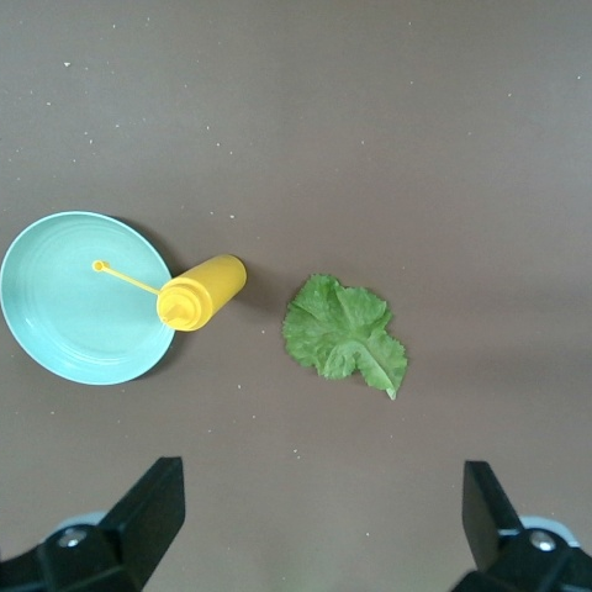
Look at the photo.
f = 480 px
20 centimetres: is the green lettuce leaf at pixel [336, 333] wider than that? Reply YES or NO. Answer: NO
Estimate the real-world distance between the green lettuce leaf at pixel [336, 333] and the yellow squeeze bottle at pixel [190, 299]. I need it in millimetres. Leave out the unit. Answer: 194
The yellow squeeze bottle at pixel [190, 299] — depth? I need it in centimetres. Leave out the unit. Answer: 39.5
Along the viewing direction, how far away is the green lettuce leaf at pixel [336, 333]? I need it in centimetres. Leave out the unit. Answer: 54.8
